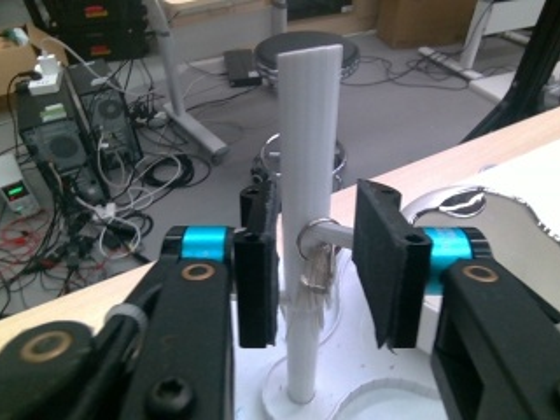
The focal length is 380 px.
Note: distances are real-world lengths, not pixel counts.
**Question:** So how far is the point at (543, 86) from the point at (296, 154)? Answer in a sentence.
**Answer:** The actual distance between the point at (543, 86) and the point at (296, 154) is close to 152.8 cm.

**Question:** So how far is the point at (27, 307) from the point at (527, 20)? Answer in a sentence.
**Answer:** The actual distance between the point at (27, 307) and the point at (527, 20) is close to 273.6 cm.

**Question:** So how far is the point at (468, 252) from the point at (247, 69)? Answer in a sentence.
**Answer:** The actual distance between the point at (468, 252) and the point at (247, 69) is close to 224.2 cm.

**Question:** What's the distance from my viewpoint to the point at (27, 307)? Answer in a sentence.
**Answer:** The z-distance from the camera to the point at (27, 307) is 110.6 cm.

